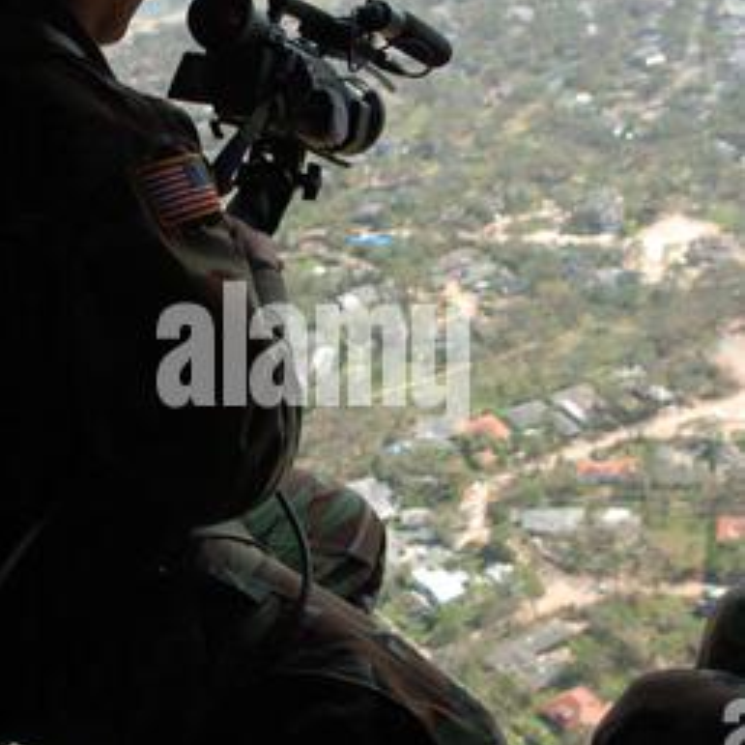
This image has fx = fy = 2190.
[request] How far is the video camera at (294, 88) from me, looking through this camera?
[reply] 1.97 metres
